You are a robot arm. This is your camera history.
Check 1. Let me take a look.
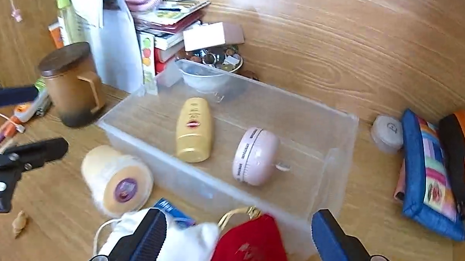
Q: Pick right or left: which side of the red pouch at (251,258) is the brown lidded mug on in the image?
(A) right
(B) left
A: B
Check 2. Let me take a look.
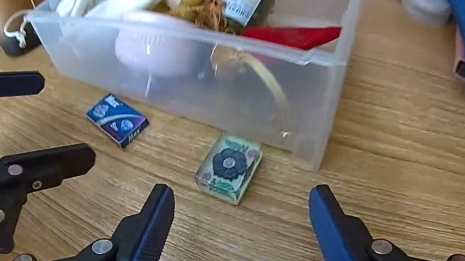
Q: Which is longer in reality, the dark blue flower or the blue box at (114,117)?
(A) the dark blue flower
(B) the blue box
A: B
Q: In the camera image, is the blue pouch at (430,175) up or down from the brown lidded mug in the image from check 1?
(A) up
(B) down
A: B
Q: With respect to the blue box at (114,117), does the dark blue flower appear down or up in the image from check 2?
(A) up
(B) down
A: B
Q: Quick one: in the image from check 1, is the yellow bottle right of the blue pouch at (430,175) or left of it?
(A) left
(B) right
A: A
